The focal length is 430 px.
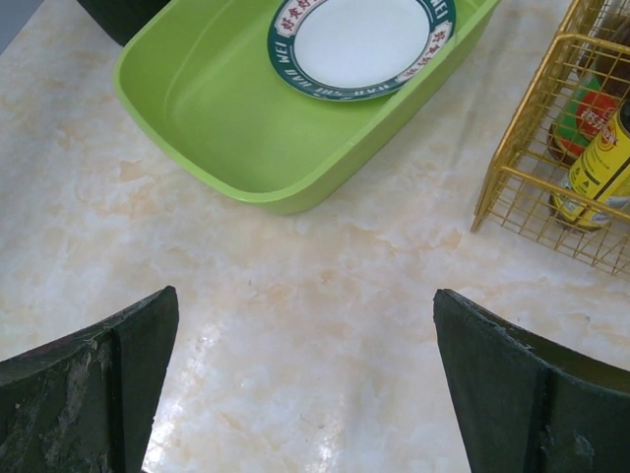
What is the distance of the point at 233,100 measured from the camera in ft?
1.573

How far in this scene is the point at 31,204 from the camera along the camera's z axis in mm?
488

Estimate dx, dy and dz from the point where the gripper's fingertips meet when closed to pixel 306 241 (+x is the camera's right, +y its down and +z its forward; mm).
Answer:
(-4, -16, 248)

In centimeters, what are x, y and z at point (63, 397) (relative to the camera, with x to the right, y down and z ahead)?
(-4.8, 3.1, 8.0)

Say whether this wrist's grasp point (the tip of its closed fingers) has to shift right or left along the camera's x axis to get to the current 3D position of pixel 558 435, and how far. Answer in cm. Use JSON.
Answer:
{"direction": "right", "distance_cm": 4.6}

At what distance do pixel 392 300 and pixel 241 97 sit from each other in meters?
0.283

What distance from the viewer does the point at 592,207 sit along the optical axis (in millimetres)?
269

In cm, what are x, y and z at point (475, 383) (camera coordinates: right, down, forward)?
(4.2, 3.8, 11.0)

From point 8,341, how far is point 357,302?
0.353m

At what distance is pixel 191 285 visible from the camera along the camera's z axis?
1.326ft

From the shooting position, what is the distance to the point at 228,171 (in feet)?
1.447

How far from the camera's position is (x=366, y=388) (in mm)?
336

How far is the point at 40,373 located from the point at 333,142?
0.378m

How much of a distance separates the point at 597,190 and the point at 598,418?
24.8 cm

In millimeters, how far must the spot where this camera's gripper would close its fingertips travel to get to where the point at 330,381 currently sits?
218

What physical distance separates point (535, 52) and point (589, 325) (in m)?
0.273

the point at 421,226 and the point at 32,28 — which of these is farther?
the point at 32,28

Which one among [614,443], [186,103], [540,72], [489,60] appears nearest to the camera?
[614,443]

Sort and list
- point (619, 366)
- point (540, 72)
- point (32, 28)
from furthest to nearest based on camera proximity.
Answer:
1. point (32, 28)
2. point (619, 366)
3. point (540, 72)

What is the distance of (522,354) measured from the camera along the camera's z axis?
3.48 inches

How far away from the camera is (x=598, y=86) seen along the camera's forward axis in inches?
10.41

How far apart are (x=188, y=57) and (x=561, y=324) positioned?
458mm

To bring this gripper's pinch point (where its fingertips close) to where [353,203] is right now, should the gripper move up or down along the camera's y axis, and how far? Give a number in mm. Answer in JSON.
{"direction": "up", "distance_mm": 53}

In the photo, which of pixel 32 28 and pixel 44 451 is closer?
pixel 44 451

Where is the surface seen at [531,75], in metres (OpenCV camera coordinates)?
(0.213, -0.159, 0.416)

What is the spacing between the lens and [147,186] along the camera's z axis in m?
0.462

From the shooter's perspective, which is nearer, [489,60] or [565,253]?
[565,253]
